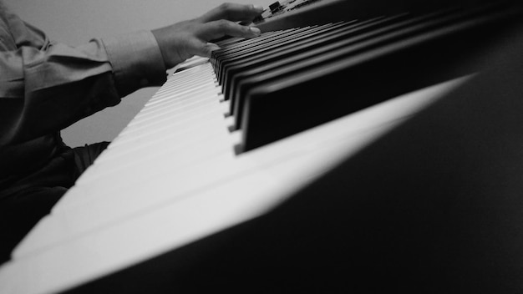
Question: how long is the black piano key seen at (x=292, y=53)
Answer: 8.6 centimeters

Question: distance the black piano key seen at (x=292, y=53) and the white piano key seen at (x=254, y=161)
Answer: 8.0 centimeters

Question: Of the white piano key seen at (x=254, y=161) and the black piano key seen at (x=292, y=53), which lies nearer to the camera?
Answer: the white piano key

